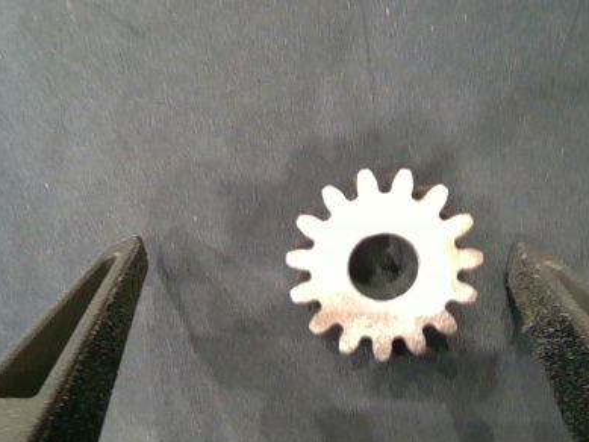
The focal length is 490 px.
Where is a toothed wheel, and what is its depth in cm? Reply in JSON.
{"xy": [398, 217], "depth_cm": 11.3}
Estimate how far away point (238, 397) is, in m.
0.144
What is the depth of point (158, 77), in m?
0.131
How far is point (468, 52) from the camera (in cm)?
12.4
